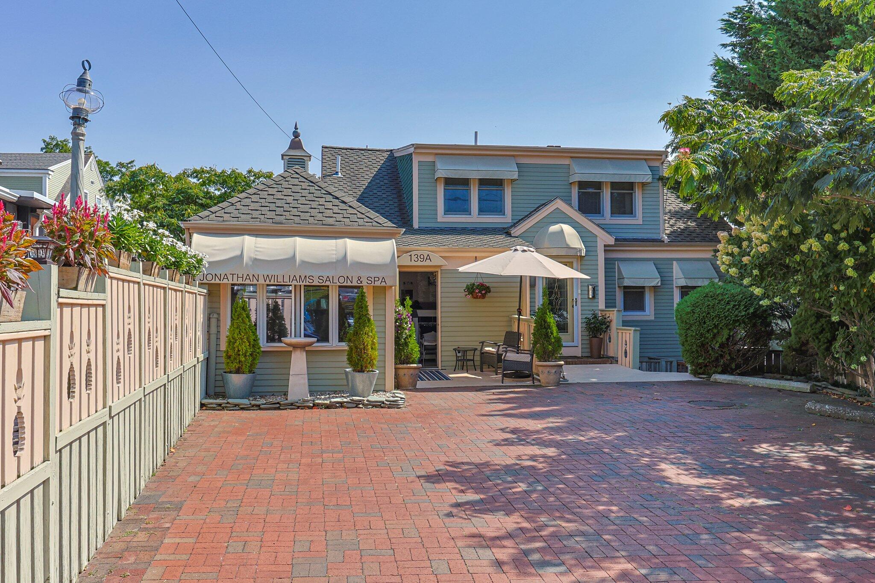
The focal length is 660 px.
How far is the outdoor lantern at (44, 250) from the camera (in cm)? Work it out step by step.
Edge pixels: (29, 249), (54, 249)
Physical size ~ 14.9 cm
Size in pixels = 54 - 29 = 25 px
Depth = focal length * physical size / size in pixels = 660 * 14.9 / 25 = 393.4 cm
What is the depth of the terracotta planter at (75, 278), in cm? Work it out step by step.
Edge pixels: (57, 275), (96, 280)
Physical size ~ 24.4 cm
Size in pixels = sqrt((96 - 57)**2 + (280 - 275)**2) = 39 px
Depth = focal length * physical size / size in pixels = 660 * 24.4 / 39 = 412.9 cm
